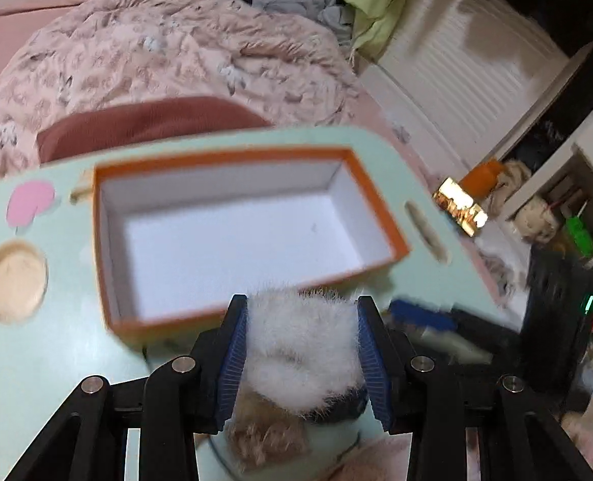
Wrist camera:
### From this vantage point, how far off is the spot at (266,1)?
Maybe 99.9 centimetres.

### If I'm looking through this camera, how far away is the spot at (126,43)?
I'd say 50.1 centimetres.

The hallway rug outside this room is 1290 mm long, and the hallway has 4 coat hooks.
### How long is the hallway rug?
1290 mm long

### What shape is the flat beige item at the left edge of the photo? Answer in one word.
Round

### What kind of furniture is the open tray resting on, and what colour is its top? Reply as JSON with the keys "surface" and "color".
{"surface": "table", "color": "pale green"}

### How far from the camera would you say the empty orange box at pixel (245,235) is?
Maybe 28.3 centimetres.

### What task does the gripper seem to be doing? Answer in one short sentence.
It seems to be handling a fuzzy white object near an empty tray.

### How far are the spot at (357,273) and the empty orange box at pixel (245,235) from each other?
About 10.6 centimetres apart.

